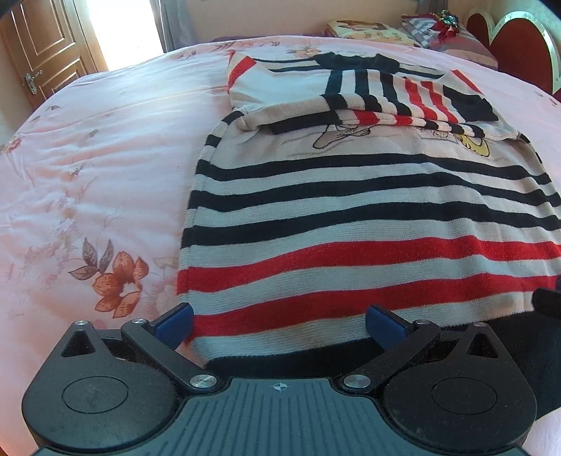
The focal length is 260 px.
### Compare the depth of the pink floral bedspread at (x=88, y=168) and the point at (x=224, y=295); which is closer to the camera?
The point at (x=224, y=295), by the look of it.

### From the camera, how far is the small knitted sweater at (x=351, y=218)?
Maybe 18.7 centimeters.

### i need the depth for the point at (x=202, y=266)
Maybe 17.7 centimeters.

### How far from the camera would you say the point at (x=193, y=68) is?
About 41.5 centimeters.

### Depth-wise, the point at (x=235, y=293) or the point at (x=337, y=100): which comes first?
The point at (x=235, y=293).

